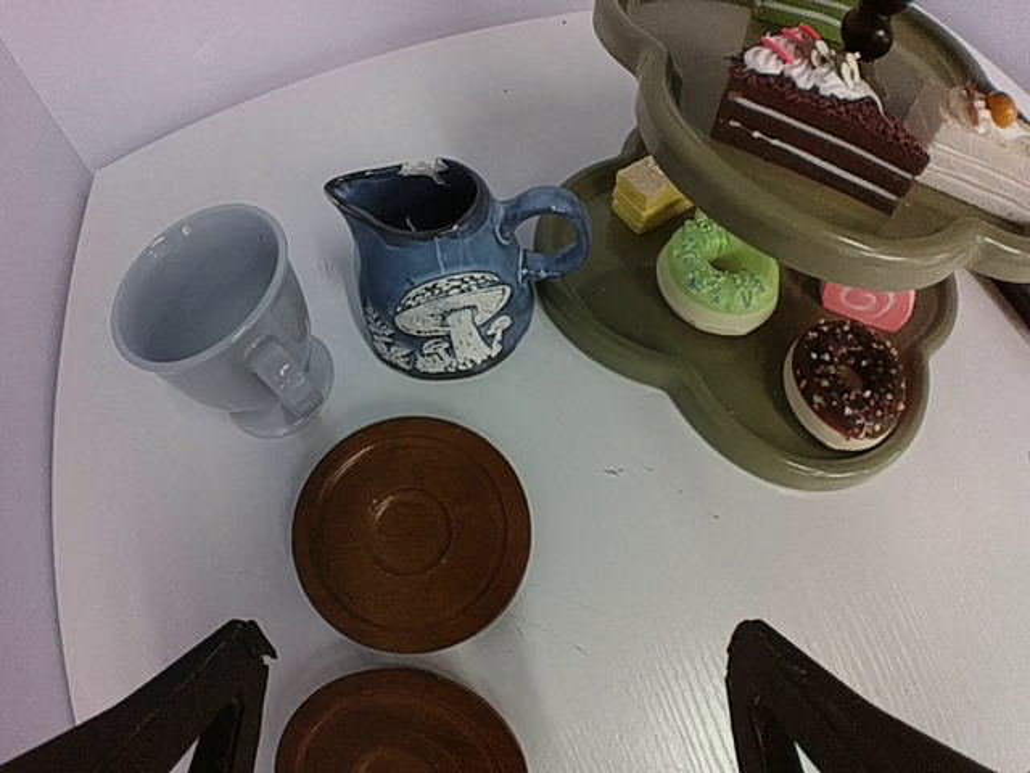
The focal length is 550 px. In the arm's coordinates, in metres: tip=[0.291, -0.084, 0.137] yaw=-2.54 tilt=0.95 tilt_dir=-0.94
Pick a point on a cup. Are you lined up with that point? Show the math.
Cup: at (218, 314)
Where the gripper would land, going straight down: (514, 658)
Gap right in the picture ~ -0.141 m
Gap up in the picture ~ 0.144 m
Picture right, in the arm's axes = (cos(yaw), sin(yaw)) = (cos(-2.54), sin(-2.54)) = (-0.824, -0.566)
Picture up, in the arm's axes = (-sin(yaw), cos(yaw)) = (0.566, -0.824)
Move = gap right * picture right + gap up * picture up = -0.141 * (-0.824, -0.566) + 0.144 * (0.566, -0.824) = (0.198, -0.039) m
Target = tip + move = (0.291, -0.084) + (0.198, -0.039) = (0.489, -0.123) m
Length of the move = sqrt(0.198**2 + (-0.039)**2) = 0.202 m
Lined up (within 0.02 m)? 0.202 >= 0.02, so no
